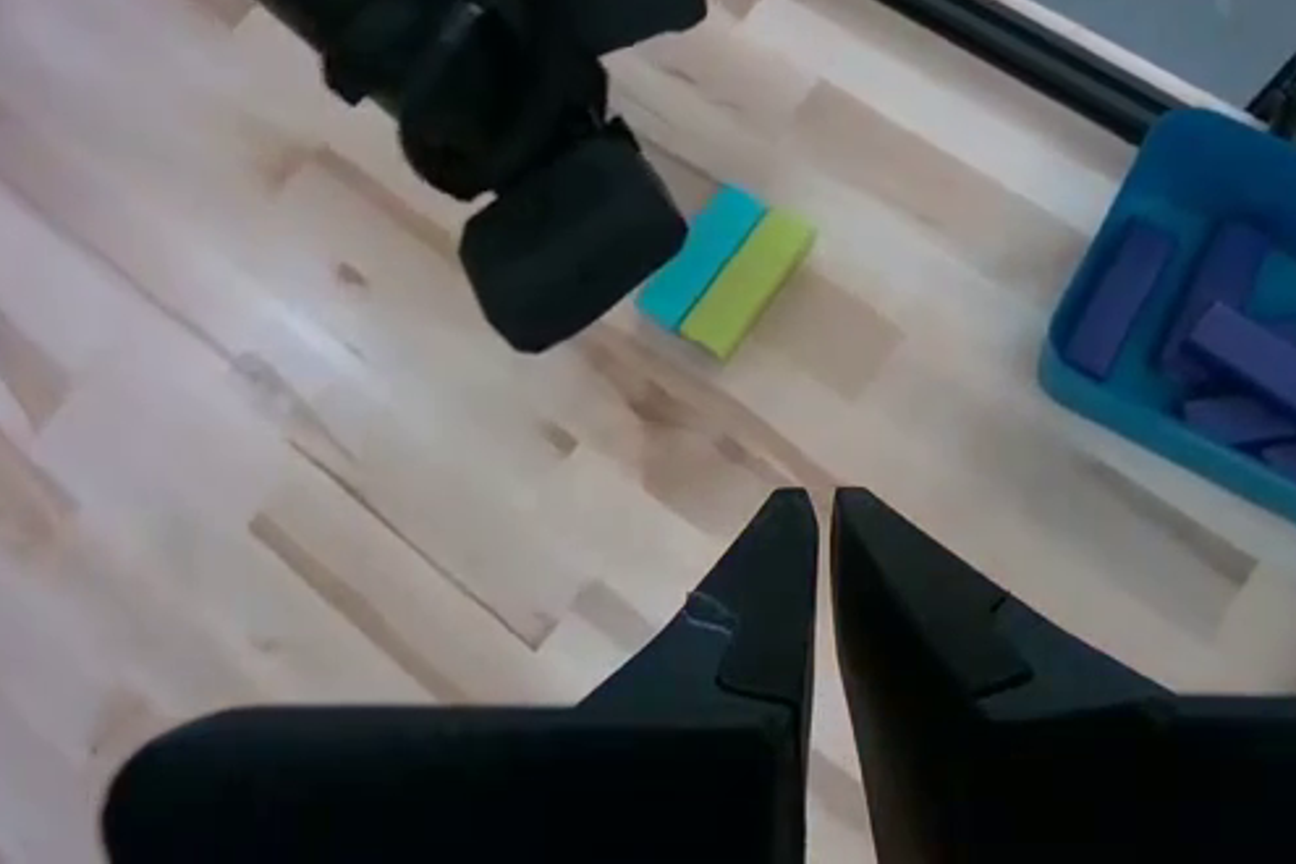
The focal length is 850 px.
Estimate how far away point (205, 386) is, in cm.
43.3
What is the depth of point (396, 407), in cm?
41.9
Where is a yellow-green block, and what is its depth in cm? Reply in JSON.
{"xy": [721, 318], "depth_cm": 39.8}
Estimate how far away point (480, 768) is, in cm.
3.4
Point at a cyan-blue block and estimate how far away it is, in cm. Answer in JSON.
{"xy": [734, 213], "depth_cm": 40.9}
